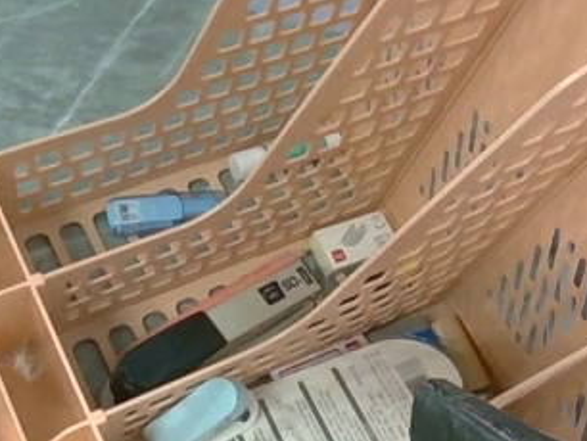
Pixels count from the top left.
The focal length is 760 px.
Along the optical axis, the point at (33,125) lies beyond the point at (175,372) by 12.7 cm.
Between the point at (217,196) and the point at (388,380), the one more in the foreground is the point at (388,380).
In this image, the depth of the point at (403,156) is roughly 48.5 cm.
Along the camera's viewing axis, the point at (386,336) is 46.3 cm out.
